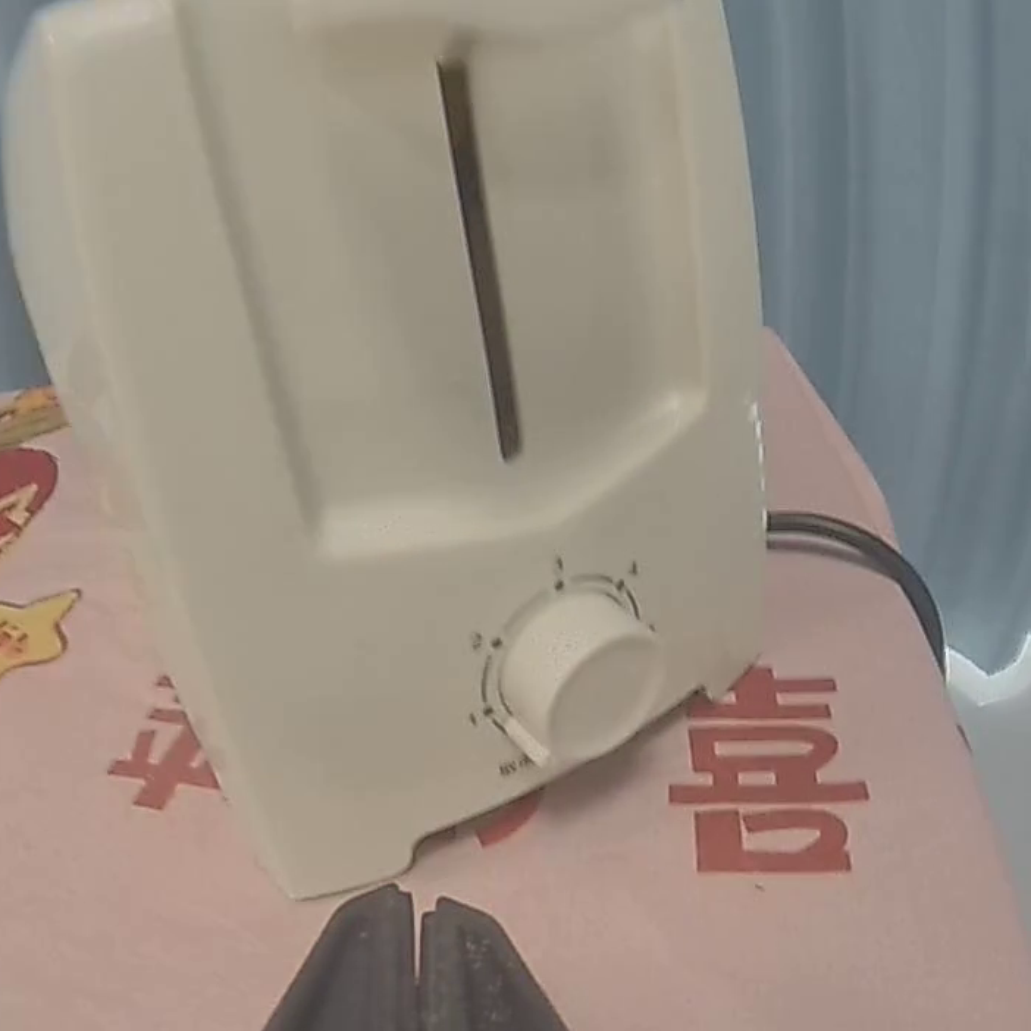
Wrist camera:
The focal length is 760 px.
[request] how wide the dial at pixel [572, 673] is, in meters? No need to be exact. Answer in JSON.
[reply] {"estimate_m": 0.03}
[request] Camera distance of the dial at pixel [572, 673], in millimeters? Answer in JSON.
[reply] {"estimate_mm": 129}
